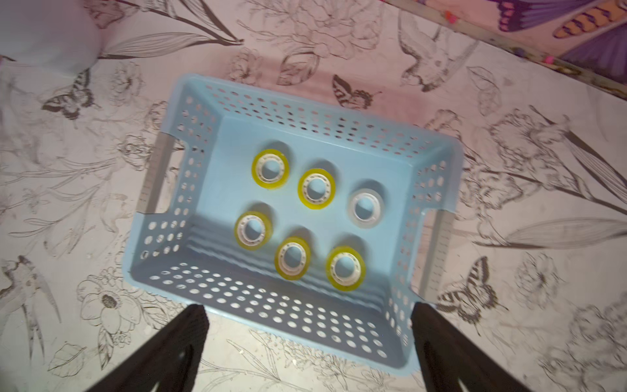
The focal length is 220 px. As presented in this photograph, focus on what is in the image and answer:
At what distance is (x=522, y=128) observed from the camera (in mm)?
286

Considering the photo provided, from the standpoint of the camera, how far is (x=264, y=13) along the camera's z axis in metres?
0.320

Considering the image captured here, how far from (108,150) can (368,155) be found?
37.0 centimetres

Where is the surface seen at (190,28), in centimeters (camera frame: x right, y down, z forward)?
(-17.4, -22.6, 32.5)

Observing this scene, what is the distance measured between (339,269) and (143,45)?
414 millimetres

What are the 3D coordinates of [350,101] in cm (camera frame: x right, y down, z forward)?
(5.8, -11.7, 30.3)

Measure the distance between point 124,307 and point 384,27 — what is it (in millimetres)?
508

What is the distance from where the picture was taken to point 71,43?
0.281m

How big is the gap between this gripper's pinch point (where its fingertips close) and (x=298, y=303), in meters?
0.172

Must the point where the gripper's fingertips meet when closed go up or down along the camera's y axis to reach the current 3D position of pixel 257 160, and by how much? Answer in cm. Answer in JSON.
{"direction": "up", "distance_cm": 8.9}

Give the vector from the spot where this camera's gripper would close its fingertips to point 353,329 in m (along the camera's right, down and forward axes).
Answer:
(0.047, 0.083, 0.136)

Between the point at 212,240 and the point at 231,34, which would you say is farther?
the point at 231,34

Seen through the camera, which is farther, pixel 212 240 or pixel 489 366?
pixel 212 240

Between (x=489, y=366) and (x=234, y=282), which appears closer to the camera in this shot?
(x=489, y=366)

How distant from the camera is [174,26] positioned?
1.072 ft

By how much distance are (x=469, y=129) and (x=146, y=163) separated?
44.6cm

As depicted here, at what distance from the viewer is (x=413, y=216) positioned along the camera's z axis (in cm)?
25.8

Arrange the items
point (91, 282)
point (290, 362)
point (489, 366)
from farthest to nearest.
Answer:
point (91, 282) → point (290, 362) → point (489, 366)

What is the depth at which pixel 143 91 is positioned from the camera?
32.2cm

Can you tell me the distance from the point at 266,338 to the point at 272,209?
6.17 inches

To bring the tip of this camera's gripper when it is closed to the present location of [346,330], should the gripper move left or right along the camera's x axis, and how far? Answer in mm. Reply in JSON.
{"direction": "right", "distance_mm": 38}

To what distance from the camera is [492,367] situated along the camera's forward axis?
61mm

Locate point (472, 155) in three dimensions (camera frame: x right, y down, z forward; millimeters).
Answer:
(214, -45, 288)

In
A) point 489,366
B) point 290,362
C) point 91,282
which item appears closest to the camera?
point 489,366

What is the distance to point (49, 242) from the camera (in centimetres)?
31.1

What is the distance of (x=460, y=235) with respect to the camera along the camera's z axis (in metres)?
0.282

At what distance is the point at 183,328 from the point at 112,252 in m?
0.320
